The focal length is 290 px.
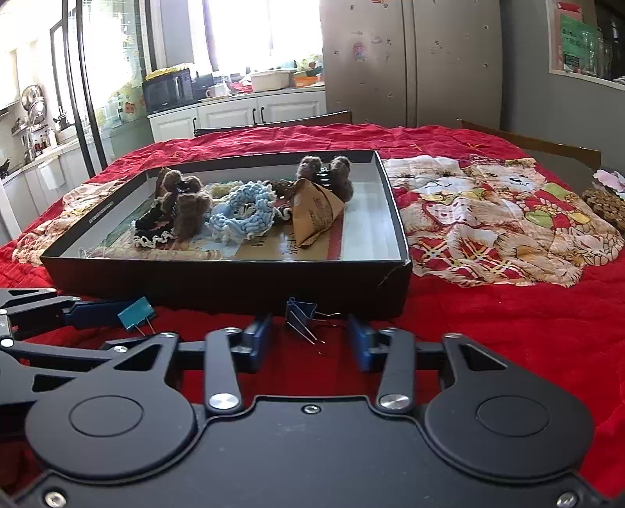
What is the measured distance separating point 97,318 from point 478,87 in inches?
61.68

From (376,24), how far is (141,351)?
1.45 m

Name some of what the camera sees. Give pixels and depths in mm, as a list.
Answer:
- teal clip [137, 313]: 171 mm

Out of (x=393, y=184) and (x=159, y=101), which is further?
(x=159, y=101)

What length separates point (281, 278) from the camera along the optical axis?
15.3cm

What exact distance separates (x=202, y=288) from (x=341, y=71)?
4.387 feet

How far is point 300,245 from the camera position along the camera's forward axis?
0.22 m

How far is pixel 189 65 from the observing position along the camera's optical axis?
165.9cm

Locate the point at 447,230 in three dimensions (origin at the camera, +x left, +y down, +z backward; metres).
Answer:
(-0.118, -0.014, -0.232)

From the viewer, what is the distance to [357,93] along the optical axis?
123.4 cm

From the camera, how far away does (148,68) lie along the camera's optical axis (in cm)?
177.2

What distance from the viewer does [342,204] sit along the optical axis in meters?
0.24

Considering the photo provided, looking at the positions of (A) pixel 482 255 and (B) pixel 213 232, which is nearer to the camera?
(A) pixel 482 255

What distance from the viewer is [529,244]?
0.21m

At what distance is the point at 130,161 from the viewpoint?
575 mm

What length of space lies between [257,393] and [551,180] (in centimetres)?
43.9

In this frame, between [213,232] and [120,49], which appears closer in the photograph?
[213,232]

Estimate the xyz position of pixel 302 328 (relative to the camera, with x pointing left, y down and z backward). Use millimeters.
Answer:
(5, 46, -157)
